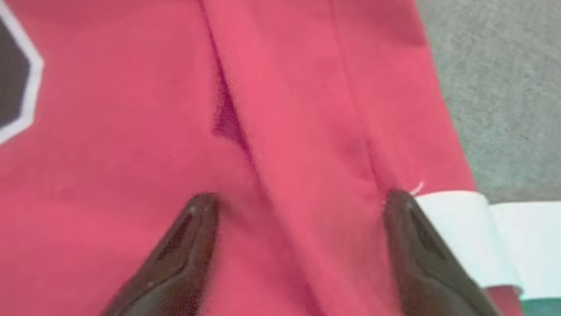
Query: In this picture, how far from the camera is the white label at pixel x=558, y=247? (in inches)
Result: 4.1
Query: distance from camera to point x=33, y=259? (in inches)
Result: 3.4
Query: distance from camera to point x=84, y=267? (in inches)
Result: 3.4
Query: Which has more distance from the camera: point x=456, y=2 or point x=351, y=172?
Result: point x=456, y=2
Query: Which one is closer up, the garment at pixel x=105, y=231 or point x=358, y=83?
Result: garment at pixel x=105, y=231
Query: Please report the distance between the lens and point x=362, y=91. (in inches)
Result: 4.4
